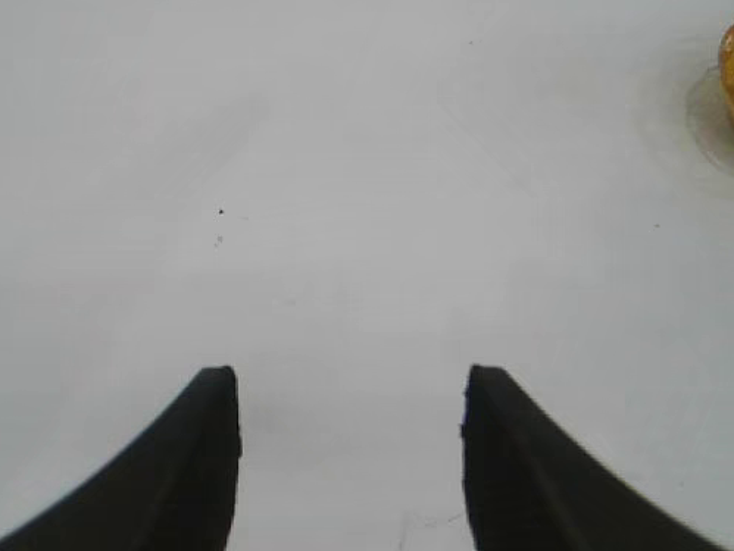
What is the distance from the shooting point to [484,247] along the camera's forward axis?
0.41 metres

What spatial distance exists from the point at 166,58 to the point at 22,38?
0.10 meters

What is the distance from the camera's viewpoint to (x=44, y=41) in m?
0.51

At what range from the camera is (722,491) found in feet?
1.10

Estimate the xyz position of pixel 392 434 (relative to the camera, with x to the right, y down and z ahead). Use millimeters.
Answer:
(11, 73, 354)

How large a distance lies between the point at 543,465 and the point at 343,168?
0.36m

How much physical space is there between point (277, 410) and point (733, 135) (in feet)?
1.01

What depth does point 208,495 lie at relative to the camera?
0.10 meters

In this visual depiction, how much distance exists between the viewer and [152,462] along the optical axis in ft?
0.30

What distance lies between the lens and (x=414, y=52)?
498 mm

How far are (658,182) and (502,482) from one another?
37.1 cm

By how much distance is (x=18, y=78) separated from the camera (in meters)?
0.49

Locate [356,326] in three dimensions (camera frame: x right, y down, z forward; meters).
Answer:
(-0.005, 0.026, 0.385)

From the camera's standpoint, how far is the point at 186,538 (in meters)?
0.09

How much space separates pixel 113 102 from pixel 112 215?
9.2cm

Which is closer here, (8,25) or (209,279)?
(209,279)

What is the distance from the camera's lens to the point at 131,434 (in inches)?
14.03

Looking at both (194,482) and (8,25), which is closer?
(194,482)

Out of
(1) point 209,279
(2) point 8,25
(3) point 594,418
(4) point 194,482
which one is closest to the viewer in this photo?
(4) point 194,482

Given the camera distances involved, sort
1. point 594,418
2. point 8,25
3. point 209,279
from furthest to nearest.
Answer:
point 8,25 → point 209,279 → point 594,418

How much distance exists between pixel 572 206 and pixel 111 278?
0.836 ft

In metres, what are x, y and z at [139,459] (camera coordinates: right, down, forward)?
(-0.027, 0.022, 0.091)
